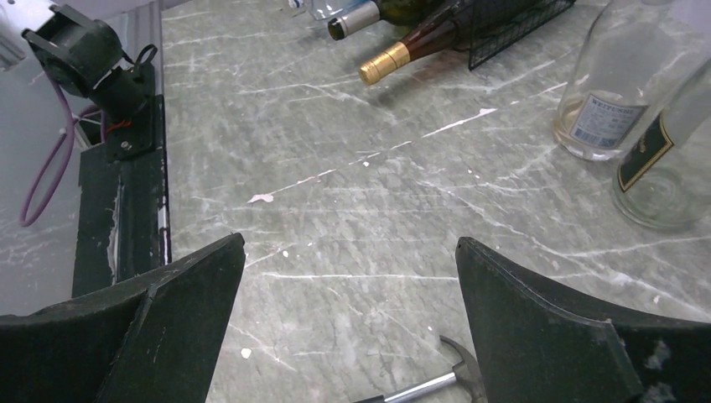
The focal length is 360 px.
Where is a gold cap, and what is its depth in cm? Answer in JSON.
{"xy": [393, 58], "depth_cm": 45.3}
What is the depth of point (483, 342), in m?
0.116
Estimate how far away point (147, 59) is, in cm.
61.2
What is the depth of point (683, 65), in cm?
27.9
